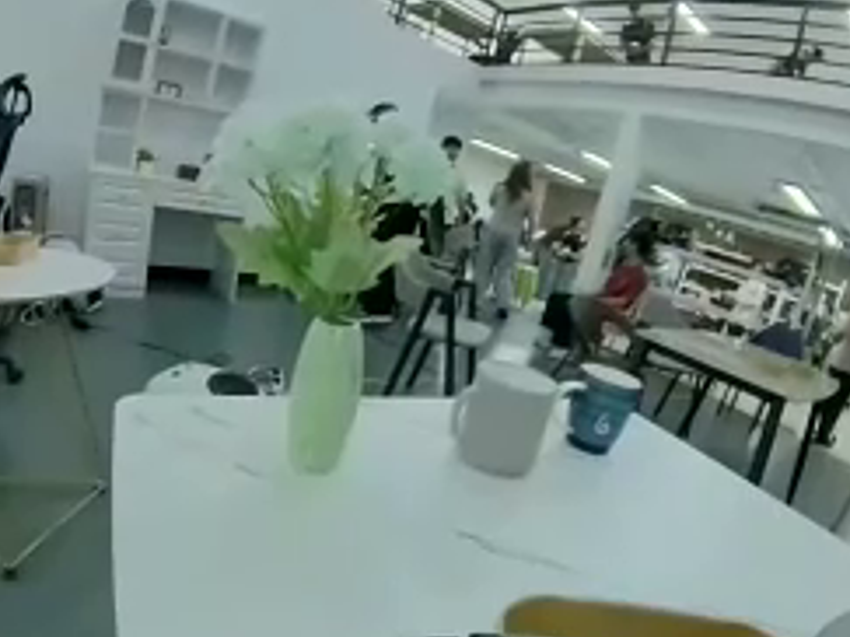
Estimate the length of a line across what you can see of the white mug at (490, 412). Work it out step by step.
Actual size ≈ 8.7 cm
Edge pixels: (460, 400), (544, 434)
Size in the image = √((544 - 460)² + (434 - 400)²) = 91 px
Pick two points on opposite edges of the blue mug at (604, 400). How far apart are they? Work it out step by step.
Actual size ≈ 9.8 cm
Edge pixels: (591, 449), (614, 368)
Size in the image = √((614 - 591)² + (449 - 368)²) = 84 px
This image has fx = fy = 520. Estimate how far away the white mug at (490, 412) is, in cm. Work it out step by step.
Distance = focal length × actual size / size in the image = 520 × 8.7 / 91 = 49.7 cm
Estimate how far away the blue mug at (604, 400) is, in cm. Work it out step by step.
Distance = focal length × actual size / size in the image = 520 × 9.8 / 84 = 60.7 cm
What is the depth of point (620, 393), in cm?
58.1
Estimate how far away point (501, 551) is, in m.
0.392
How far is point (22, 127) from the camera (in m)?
2.275
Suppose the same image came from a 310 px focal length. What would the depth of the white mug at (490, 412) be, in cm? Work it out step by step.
Distance = focal length × actual size / size in the image = 310 × 8.7 / 91 = 29.6 cm
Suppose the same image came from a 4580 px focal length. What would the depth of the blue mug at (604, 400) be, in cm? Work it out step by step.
Distance = focal length × actual size / size in the image = 4580 × 9.8 / 84 = 534.3 cm
